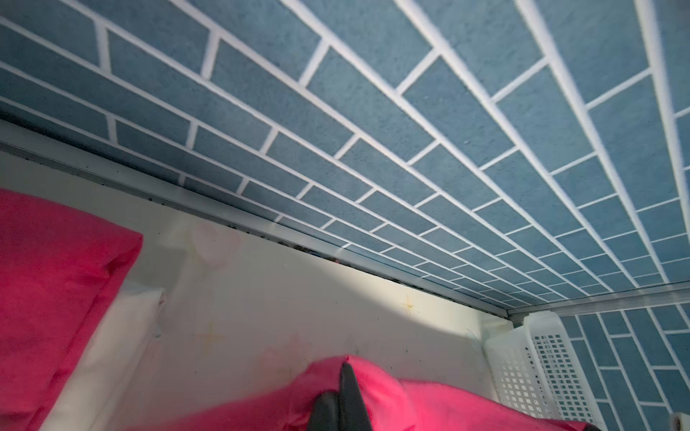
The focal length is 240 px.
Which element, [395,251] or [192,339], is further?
[395,251]

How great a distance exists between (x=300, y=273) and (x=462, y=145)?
23.6 cm

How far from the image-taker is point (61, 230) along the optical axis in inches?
5.82

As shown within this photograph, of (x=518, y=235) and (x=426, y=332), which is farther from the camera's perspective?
(x=426, y=332)

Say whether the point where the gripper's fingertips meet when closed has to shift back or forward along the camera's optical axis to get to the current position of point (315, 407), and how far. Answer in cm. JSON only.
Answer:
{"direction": "back", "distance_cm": 2.4}

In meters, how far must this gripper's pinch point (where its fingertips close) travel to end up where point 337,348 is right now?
0.255

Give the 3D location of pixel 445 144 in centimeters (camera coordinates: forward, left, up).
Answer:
(21.9, -9.8, 7.4)

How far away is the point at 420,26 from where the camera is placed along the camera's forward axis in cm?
14.4

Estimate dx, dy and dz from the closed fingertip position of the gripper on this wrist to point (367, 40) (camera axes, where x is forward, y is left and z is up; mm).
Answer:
(58, -20, 164)

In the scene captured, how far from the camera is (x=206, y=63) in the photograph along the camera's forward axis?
0.549 feet

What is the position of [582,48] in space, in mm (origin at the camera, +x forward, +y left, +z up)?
(151, -153, 107)

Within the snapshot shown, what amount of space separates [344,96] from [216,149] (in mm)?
134

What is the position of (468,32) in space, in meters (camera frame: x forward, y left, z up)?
(0.146, -0.079, 0.113)

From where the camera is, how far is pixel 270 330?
284mm

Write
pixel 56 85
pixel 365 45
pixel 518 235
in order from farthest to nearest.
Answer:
pixel 518 235 → pixel 56 85 → pixel 365 45

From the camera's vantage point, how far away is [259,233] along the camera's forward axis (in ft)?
1.077

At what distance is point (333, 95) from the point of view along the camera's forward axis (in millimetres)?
184

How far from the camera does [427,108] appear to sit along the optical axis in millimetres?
189

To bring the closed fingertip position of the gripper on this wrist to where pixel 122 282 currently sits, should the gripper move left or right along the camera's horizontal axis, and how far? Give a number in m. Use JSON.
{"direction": "left", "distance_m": 0.152}

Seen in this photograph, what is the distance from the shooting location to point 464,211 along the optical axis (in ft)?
1.003

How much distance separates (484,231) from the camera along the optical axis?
34.5 cm

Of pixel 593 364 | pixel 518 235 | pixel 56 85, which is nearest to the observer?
pixel 56 85

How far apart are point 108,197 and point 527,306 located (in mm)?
918

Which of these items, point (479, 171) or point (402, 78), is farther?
point (479, 171)

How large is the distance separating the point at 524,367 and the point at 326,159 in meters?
0.532

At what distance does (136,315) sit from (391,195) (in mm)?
259

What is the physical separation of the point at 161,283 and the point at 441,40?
0.296m
